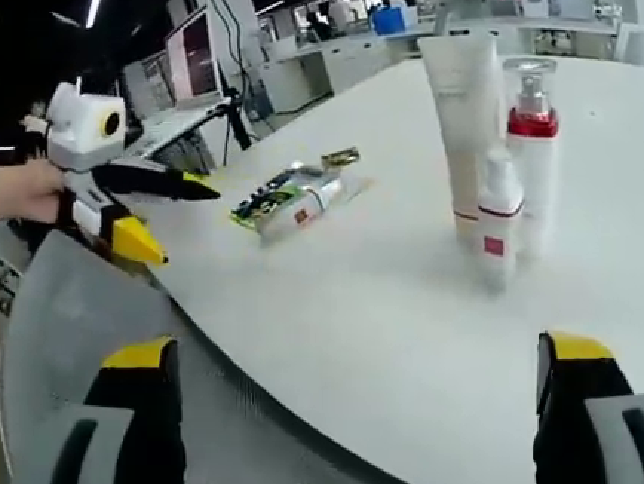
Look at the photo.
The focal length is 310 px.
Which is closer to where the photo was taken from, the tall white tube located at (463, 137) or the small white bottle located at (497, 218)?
The small white bottle is in front.
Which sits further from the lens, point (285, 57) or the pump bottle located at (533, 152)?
That would be point (285, 57).
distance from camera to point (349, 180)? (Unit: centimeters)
Roughly 44.8cm from the viewpoint.
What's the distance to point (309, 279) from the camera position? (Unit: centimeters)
Around 31.7cm.
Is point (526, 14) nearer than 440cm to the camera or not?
Yep.
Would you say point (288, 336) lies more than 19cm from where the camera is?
Yep.
